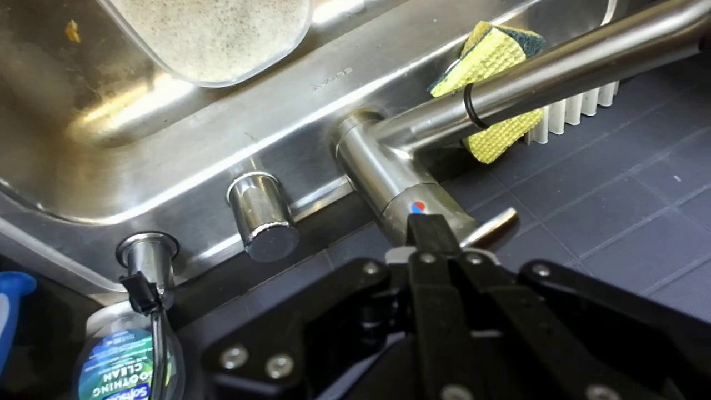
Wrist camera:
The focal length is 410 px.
Measured from the camera, the metal cap at (264, 216) is 30.6 cm away.
In the depth comparison of the sponge at (483, 61) and the spout at (578, 69), the closer one is the spout.
The spot at pixel (597, 376) has a depth from the camera of 7.3 cm.
In this image, the depth of the spot at pixel (225, 315) is roughly 43.4 cm.
Looking through the camera, the spot at pixel (528, 267) is about 12.4 cm away.
